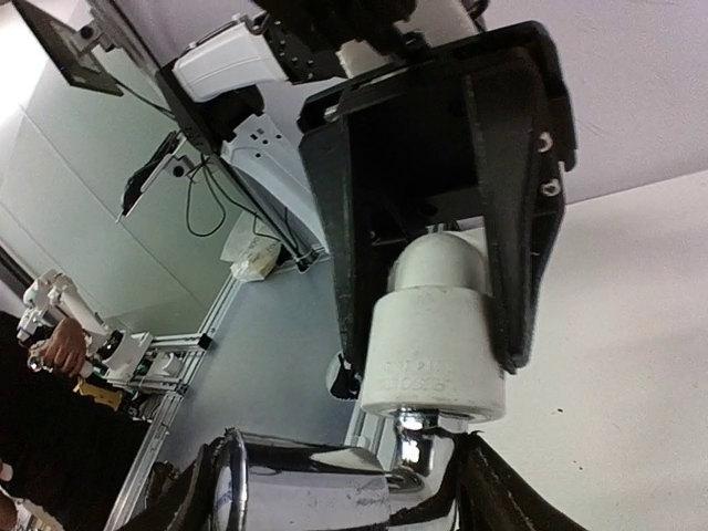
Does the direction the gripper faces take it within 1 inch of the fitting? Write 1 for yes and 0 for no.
0
